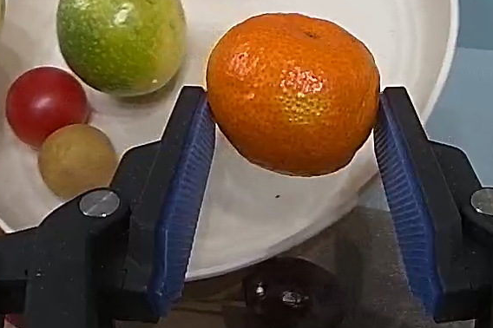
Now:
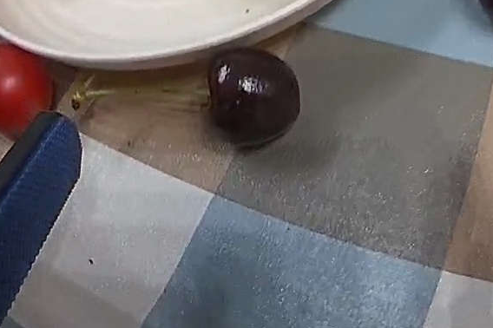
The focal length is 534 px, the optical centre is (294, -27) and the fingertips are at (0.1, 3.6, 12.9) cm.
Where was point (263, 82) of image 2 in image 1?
[304, 294]
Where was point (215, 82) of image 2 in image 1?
[253, 296]
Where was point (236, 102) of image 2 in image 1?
[278, 314]
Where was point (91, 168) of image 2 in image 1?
out of view
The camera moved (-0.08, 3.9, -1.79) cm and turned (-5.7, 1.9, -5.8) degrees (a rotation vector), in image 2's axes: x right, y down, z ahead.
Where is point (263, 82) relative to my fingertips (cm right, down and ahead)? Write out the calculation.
Match in image 1: (304, 294)
Lens distortion: too large to triangulate
Depth by eye ≈ 13.8 cm
Right of the camera = (x − centre x) × depth / focal length = (263 − 294) × 13.8 / 534 = -0.8 cm
Down from the camera = (y − centre y) × depth / focal length = (82 − (-27)) × 13.8 / 534 = 2.8 cm
Offset = (right, down, depth) − fingertips = (-0.8, 2.8, 13.8) − (0.1, 3.6, 12.9) = (-0.9, -0.8, 0.9) cm
Would the fingertips close on that exact spot? maybe
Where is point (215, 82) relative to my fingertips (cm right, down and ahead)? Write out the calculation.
Match in image 1: (253, 296)
Lens distortion: too large to triangulate
Depth by eye ≈ 13.9 cm
Right of the camera = (x − centre x) × depth / focal length = (215 − 294) × 13.9 / 534 = -2.1 cm
Down from the camera = (y − centre y) × depth / focal length = (82 − (-27)) × 13.9 / 534 = 2.8 cm
Offset = (right, down, depth) − fingertips = (-2.1, 2.8, 13.9) − (0.1, 3.6, 12.9) = (-2.2, -0.8, 1.0) cm
Would the fingertips close on that exact spot? maybe
